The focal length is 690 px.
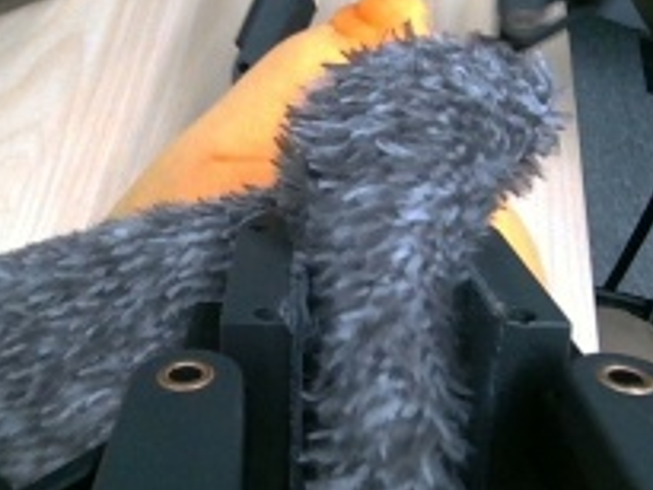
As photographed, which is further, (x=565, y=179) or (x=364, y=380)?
(x=565, y=179)

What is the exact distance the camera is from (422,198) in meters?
0.09

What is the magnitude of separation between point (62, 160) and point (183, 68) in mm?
71

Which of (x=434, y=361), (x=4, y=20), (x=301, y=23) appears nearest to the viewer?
(x=434, y=361)

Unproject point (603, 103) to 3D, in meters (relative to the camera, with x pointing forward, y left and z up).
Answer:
(1.351, -0.537, 0.276)

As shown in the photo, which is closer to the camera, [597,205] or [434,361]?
[434,361]

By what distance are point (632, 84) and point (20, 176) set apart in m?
1.39

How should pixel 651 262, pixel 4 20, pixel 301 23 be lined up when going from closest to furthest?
pixel 301 23 < pixel 4 20 < pixel 651 262

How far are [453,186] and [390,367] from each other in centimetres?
2.6

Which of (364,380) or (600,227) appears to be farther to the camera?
(600,227)

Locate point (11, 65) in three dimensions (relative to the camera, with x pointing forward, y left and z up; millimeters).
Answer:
(289, 136, 77)

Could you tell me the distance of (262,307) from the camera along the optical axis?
0.263 feet

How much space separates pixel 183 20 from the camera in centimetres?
32.2

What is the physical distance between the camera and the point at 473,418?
0.272ft

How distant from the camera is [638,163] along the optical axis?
127.7 cm

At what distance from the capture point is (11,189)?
0.26 metres

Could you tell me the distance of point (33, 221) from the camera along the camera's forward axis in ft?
0.82

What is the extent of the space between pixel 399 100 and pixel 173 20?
25.4cm

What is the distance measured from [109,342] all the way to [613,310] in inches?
14.83

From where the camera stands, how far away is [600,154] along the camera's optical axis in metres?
1.27

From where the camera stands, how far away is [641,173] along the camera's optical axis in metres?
1.27

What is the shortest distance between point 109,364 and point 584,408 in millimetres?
63

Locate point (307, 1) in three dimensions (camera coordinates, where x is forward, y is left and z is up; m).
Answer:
(0.193, 0.006, 0.069)
